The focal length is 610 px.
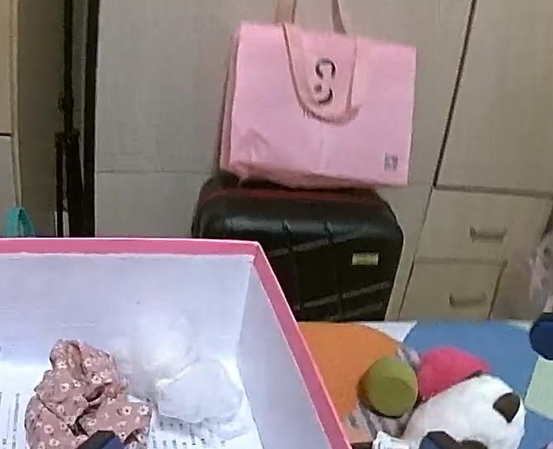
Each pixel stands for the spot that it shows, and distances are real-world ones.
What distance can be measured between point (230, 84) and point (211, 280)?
675mm

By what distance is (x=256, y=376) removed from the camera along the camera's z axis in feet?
1.328

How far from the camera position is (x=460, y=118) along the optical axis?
4.001 feet

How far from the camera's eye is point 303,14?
1060mm

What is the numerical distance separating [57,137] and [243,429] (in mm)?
1104

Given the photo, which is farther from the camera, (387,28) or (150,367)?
(387,28)

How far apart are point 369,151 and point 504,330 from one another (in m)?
0.531

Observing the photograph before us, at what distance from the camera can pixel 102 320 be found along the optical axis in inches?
16.28

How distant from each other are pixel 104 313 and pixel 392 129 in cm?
74.9

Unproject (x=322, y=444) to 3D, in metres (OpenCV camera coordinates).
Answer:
(0.023, 0.109, 0.291)

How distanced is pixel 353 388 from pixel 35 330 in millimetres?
244

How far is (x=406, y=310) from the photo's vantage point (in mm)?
1439

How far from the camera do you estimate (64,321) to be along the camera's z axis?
0.407 m

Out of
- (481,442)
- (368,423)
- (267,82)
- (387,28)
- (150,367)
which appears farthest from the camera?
(387,28)

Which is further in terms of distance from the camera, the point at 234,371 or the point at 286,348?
the point at 234,371

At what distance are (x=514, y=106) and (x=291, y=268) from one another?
61.9 cm

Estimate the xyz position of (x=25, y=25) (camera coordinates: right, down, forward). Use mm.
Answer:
(-487, -405, 1100)

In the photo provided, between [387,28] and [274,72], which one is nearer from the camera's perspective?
[274,72]

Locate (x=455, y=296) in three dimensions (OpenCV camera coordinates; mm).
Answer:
(438, 169, 1452)

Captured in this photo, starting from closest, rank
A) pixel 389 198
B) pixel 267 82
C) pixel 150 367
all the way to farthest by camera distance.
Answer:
pixel 150 367, pixel 267 82, pixel 389 198

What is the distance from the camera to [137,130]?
1.102 meters

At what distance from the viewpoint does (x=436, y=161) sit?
1.258 metres

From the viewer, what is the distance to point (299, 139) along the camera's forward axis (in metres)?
1.024
